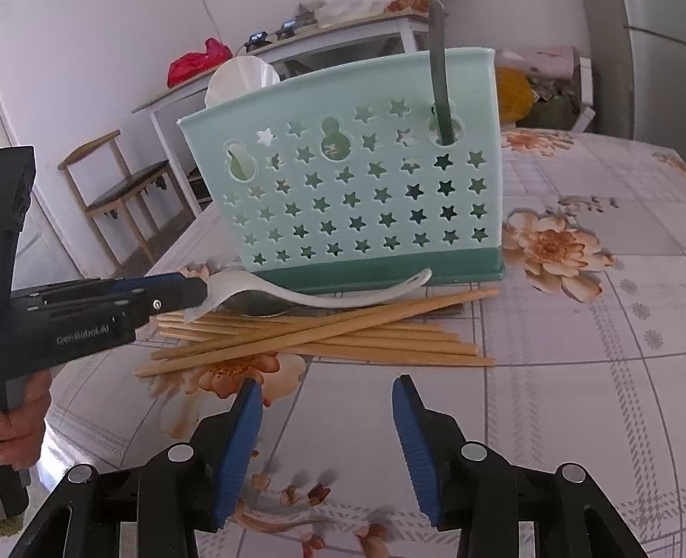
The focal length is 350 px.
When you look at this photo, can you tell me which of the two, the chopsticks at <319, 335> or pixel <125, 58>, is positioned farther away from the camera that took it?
Pixel <125, 58>.
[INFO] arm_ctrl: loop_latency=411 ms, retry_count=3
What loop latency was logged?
The logged loop latency was 411 ms.
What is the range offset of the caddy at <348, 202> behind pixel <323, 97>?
4.1 centimetres.
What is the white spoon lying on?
The white spoon is lying on top of the chopsticks.
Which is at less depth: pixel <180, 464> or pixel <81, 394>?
Pixel <180, 464>.
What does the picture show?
A pale green plastic basket with star-shaped holes stands on a table with a flowered cover, with chopsticks and a white spoon in front of it and grippers reaching in.
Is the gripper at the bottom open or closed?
It is open.
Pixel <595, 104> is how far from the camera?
126.4 centimetres.
